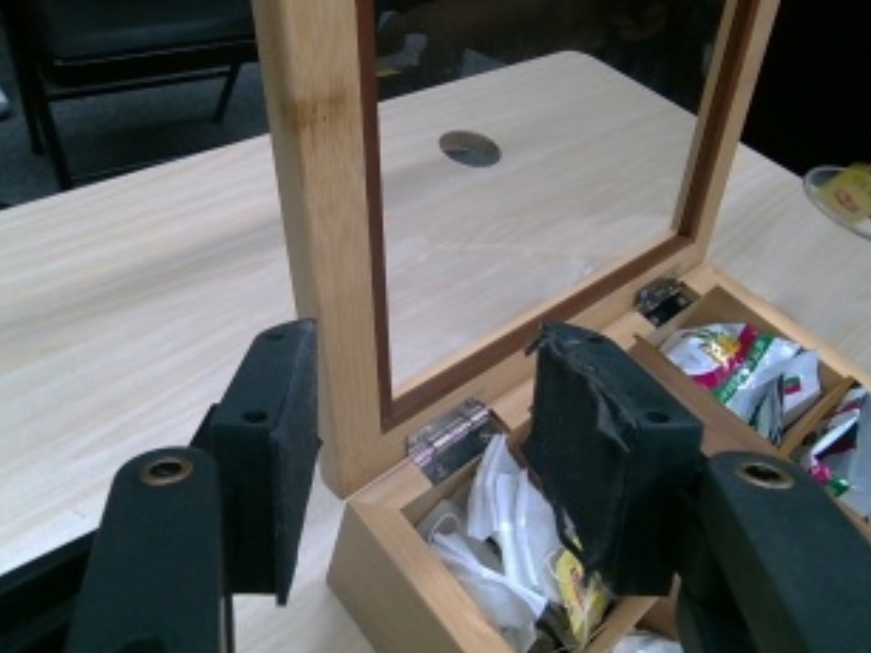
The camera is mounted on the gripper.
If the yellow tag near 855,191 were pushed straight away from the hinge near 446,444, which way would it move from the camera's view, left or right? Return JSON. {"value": "right"}
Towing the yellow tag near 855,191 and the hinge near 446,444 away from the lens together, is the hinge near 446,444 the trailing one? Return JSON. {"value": "yes"}
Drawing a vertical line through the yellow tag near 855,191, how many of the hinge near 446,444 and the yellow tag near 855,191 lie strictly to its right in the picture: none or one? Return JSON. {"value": "none"}
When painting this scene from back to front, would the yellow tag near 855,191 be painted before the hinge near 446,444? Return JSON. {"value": "yes"}
